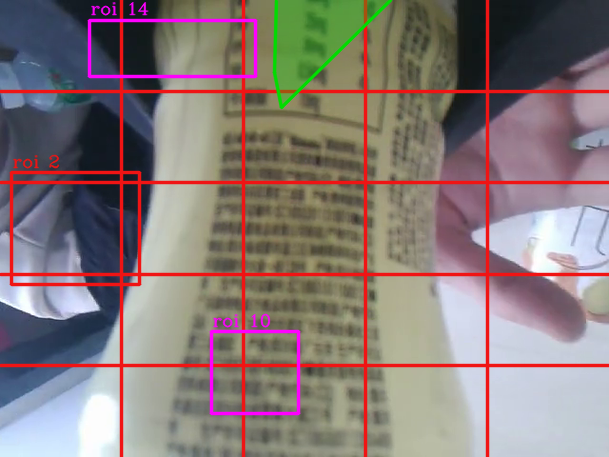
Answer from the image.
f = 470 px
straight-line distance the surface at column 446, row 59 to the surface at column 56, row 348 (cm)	161.2
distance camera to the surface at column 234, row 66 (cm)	6.7
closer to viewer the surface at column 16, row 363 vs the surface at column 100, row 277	surface at column 100, row 277
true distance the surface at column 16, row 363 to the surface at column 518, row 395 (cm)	141.2
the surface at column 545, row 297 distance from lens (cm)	15.5
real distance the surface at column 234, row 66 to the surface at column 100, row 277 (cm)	49.6
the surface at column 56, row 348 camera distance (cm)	144.7
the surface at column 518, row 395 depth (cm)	40.2
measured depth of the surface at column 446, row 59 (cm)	8.1
